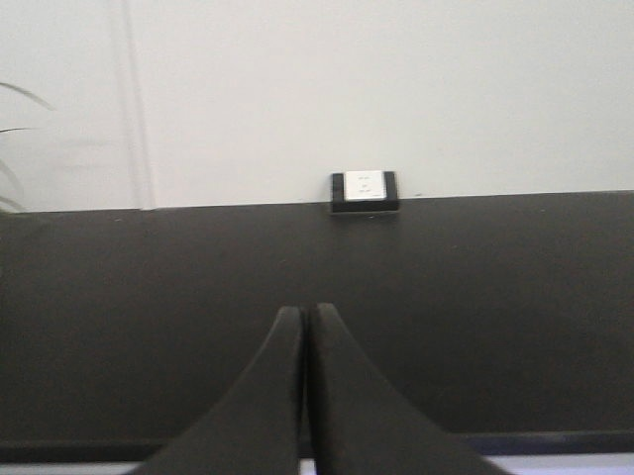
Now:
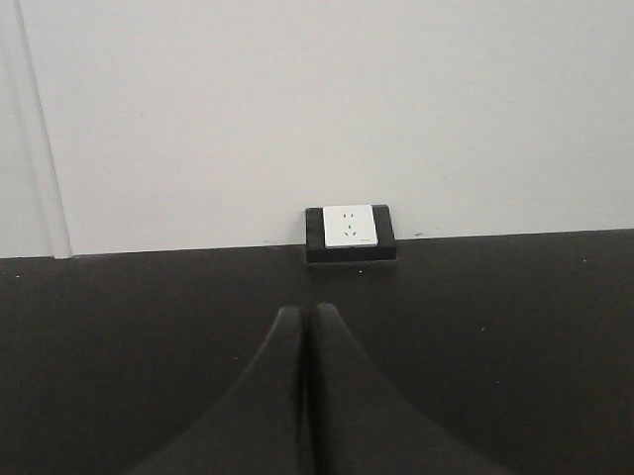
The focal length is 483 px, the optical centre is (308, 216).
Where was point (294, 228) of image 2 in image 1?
[322, 188]
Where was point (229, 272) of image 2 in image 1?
[274, 217]
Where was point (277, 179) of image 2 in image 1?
[309, 150]
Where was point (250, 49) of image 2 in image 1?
[291, 51]
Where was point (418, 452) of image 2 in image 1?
on the gripper
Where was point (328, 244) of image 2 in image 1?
[347, 198]
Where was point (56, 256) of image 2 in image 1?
[143, 209]
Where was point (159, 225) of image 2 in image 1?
[219, 185]
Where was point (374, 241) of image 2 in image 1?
[383, 196]
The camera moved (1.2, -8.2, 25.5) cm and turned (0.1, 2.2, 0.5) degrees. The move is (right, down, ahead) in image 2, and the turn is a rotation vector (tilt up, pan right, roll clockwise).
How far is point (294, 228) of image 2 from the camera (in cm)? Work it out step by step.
Match in image 1: (322, 188)
Lens distortion: small
Corrected for the turn = (322, 188) rotated by (-0.1, -2.2, -0.5) degrees = (303, 189)
Disparity in y = 189 - 228 = -39 px
Pixels from centre = 189 - 216 = -27 px
Depth = (focal length · move down - pixels from centre · move ahead) / disparity = (483 · (-8.2) - (-27) · 25.5) / (-39) = (-3960.6 - (-688.5)) / (-39) = -3272.1 / (-39) = 83.9 cm
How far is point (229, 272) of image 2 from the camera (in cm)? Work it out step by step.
Match in image 1: (274, 217)
Lens distortion: small
Corrected for the turn = (274, 217) rotated by (-0.1, -2.2, -0.5) degrees = (255, 218)
Disparity in y = 218 - 272 = -54 px
Pixels from centre = 218 - 216 = 2 px
Depth = (focal length · move down - pixels from centre · move ahead) / disparity = (483 · (-8.2) - 2 · 25.5) / (-54) = (-3960.6 - 51) / (-54) = -4011.6 / (-54) = 74.3 cm
